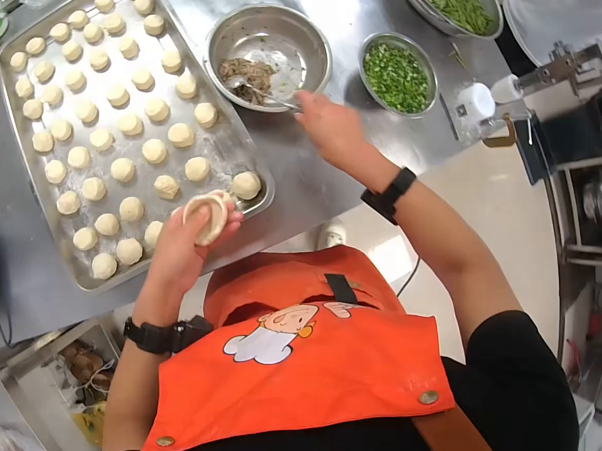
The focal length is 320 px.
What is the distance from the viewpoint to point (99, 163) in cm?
47.8

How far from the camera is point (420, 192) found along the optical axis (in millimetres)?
370

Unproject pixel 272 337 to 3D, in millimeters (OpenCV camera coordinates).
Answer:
(-25, 114, 310)

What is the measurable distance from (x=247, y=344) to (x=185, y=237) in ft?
0.474

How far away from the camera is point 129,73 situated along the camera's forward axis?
0.481m

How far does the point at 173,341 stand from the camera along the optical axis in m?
0.344

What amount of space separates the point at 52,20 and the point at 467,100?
0.893 metres

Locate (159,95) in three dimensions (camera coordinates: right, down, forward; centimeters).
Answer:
(-24.6, -23.7, 49.8)

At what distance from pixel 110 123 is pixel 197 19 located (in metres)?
0.268

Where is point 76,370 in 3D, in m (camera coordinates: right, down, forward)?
(-0.853, 0.621, 0.953)

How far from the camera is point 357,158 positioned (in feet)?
1.288

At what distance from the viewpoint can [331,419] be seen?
0.186 m

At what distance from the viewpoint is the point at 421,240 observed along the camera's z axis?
1.234ft

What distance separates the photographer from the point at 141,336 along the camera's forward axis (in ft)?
1.063

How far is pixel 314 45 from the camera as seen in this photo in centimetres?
50.9

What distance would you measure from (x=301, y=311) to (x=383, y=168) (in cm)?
19.9
